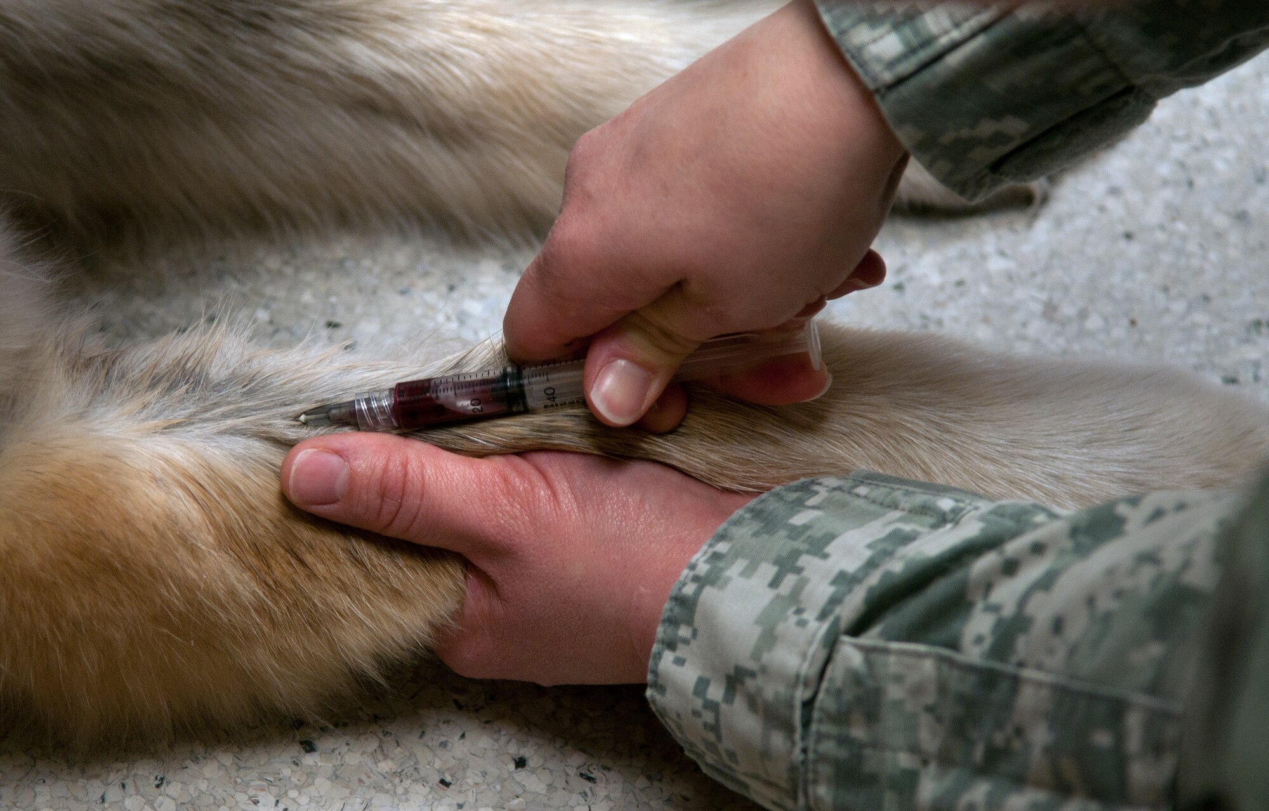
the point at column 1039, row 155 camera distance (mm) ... 291
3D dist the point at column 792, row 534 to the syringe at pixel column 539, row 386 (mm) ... 74
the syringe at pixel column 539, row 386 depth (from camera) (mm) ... 321
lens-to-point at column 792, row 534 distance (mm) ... 291
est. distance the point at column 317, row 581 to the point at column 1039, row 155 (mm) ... 194
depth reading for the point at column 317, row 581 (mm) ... 309
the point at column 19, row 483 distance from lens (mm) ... 303
